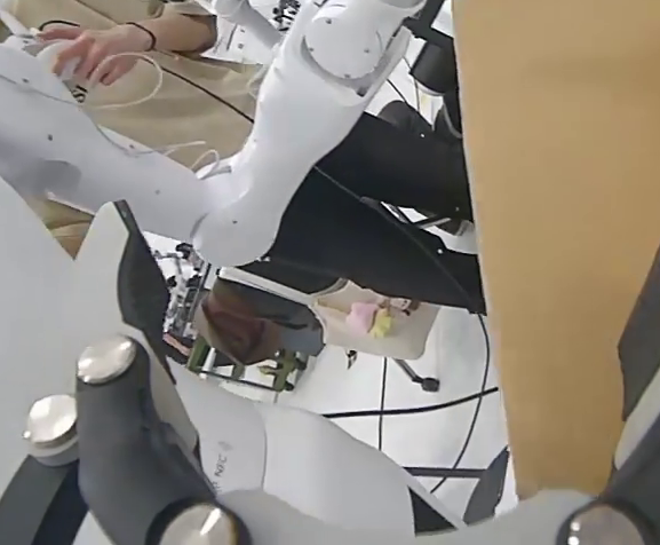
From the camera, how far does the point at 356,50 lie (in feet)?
1.750

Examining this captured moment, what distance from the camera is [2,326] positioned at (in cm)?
39.1

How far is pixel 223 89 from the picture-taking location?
971 millimetres

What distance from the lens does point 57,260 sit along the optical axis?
0.447m

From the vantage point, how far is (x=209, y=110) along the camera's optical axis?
0.950m

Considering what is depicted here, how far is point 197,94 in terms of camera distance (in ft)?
3.106

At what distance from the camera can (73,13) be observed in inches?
37.14

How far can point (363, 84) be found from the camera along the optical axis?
0.574 m

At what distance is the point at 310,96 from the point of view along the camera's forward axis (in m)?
0.587

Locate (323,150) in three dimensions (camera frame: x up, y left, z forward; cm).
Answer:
(13.5, 1.4, 65.0)
